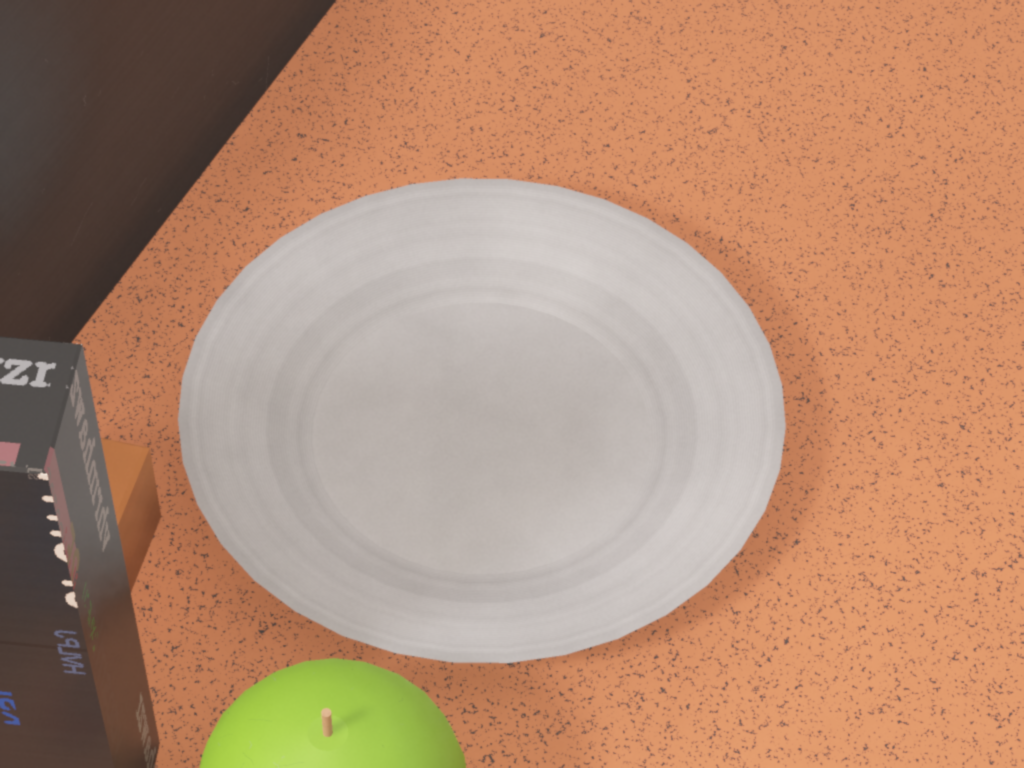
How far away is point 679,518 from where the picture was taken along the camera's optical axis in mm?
717

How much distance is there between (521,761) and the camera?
26.72 inches

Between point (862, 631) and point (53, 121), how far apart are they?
28.0 cm

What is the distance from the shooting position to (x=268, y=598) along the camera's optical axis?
710 mm

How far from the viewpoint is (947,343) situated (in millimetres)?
774

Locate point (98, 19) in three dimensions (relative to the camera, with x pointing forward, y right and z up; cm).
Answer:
(70.4, -12.1, 10.7)

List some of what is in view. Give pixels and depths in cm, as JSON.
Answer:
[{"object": "plate", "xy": [481, 420], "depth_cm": 74.7}]

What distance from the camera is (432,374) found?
75.7cm

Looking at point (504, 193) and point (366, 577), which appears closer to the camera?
point (366, 577)

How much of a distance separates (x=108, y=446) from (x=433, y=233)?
141 mm

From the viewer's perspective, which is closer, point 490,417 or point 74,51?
point 74,51

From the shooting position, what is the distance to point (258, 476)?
722 millimetres

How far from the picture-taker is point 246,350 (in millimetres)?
748

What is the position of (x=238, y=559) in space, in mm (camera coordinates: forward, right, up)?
(695, -79, -51)

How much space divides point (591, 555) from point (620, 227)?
0.395ft

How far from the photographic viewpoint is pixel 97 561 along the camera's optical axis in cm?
57.3

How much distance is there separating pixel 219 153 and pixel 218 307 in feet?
0.283

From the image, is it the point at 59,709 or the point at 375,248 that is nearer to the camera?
the point at 59,709
